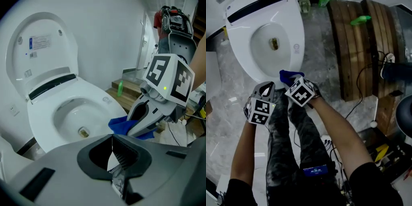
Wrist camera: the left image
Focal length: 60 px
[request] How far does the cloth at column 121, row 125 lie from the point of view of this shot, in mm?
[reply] I'd estimate 149mm.
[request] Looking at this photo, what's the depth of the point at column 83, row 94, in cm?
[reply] Depth: 34.4cm.
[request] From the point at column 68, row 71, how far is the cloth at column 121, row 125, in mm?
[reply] About 497mm apart.
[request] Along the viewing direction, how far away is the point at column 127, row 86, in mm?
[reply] Roughly 970mm from the viewpoint.
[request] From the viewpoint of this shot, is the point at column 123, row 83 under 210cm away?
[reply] yep
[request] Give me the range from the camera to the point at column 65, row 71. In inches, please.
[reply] 15.4in.
